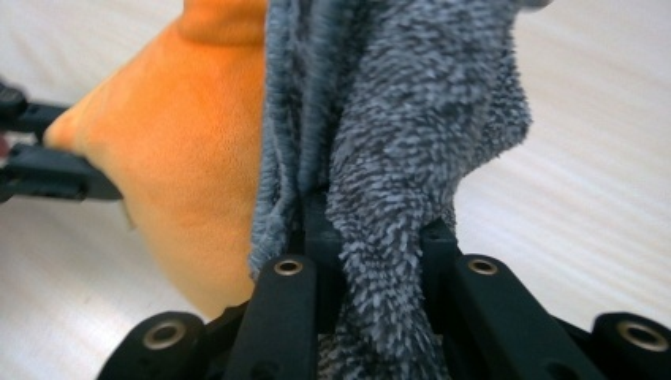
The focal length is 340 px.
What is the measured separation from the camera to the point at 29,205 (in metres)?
0.207

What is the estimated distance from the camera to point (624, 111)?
0.242 meters

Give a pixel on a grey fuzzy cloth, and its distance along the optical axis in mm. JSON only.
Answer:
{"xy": [396, 119], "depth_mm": 77}

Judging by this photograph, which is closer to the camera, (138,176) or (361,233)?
(361,233)

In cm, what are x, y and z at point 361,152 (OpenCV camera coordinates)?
(0.6, -0.9, 8.0)

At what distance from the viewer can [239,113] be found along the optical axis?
0.101 m

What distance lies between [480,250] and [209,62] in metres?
0.177

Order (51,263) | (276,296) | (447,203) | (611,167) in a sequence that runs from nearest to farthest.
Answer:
(276,296) < (447,203) < (51,263) < (611,167)

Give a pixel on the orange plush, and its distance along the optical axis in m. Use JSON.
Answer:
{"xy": [190, 149], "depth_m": 0.112}

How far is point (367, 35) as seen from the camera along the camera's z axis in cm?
7.8

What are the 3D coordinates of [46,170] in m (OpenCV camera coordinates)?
(-0.101, -0.007, 0.120)

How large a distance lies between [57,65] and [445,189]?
294 millimetres

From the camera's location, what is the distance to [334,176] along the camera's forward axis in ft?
0.280

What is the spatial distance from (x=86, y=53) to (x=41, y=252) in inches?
5.85

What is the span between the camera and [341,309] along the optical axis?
0.255 feet

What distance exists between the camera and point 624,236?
0.208m

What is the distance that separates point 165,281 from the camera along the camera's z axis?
0.632 feet

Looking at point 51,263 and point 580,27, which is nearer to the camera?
point 51,263

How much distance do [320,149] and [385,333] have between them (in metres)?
0.046
